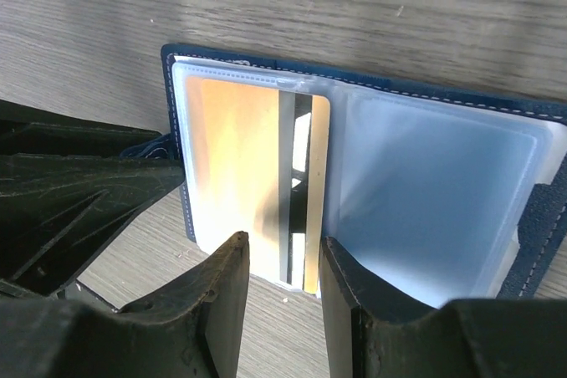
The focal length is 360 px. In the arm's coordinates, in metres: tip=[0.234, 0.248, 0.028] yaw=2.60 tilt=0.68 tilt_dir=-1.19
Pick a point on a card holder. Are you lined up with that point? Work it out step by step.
Card holder: at (555, 152)
Spot straight below the gripper: (294, 233)
Gap right in the picture ≈ 0.080 m
Gap up in the picture ≈ 0.053 m
Picture right, in the arm's axes = (cos(yaw), sin(yaw)) = (cos(2.60), sin(2.60)) = (-0.857, 0.516)
Picture up, in the arm's axes = (-sin(yaw), cos(yaw)) = (-0.516, -0.857)
Move = gap right × picture right + gap up × picture up = 0.080 × (-0.857, 0.516) + 0.053 × (-0.516, -0.857) = (-0.096, -0.004) m
Goal = tip + move = (0.234, 0.248) + (-0.096, -0.004) = (0.138, 0.244) m
Distance to move = √((-0.096)² + (-0.004)²) = 0.096 m
Lined up (within 0.02 m)? 0.096 ≥ 0.02, so no
